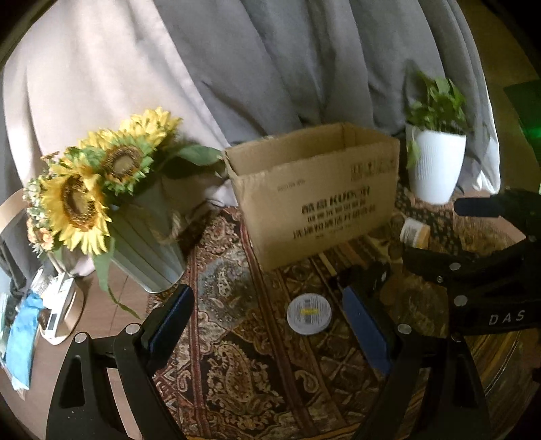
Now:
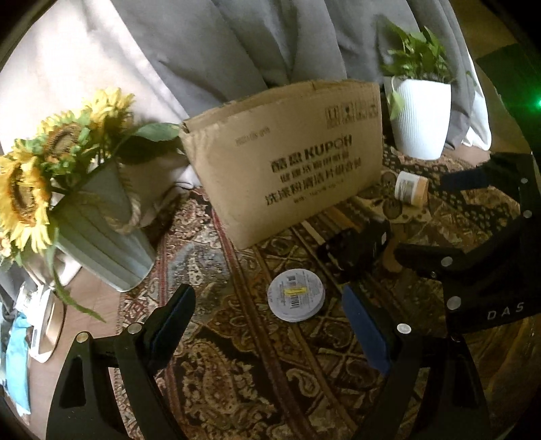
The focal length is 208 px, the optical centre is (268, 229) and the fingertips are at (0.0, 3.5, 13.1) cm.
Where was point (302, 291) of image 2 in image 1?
[314, 311]
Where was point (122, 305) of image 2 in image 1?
[151, 305]
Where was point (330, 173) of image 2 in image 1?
[348, 216]
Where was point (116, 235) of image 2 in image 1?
[157, 245]
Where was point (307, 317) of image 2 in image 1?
[315, 332]
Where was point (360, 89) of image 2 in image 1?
[383, 147]
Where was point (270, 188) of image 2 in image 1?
[298, 226]
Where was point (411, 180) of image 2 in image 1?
[415, 227]
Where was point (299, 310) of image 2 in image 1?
[310, 326]
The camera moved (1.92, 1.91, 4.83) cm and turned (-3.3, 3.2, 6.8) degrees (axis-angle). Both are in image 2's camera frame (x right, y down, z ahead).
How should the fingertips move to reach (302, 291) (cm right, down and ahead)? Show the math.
Match in image 1: (314, 311)
Lens distortion: small
With the camera's turn undone = (314, 311) rotated by (3.3, -3.2, -6.8) degrees = (310, 292)
Shift in x = 310 − 302 = 8 px, too small to triangulate
Estimated depth ≈ 16.8 cm
Right of the camera ≈ 2.9 cm
Down from the camera ≈ 5.2 cm
Offset = (right, down, depth) − fingertips = (2.9, 5.2, 16.8) − (0.0, 3.5, 13.1) = (2.9, 1.7, 3.7) cm
Between the fingers? no
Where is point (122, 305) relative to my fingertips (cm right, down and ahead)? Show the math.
Match in image 1: (151, 305)
Lens distortion: too large to triangulate
Estimated depth ≈ 22.9 cm
Right of the camera ≈ -20.8 cm
Down from the camera ≈ 10.8 cm
Offset = (right, down, depth) − fingertips = (-20.8, 10.8, 22.9) − (0.0, 3.5, 13.1) = (-20.8, 7.3, 9.8) cm
Between the fingers? no
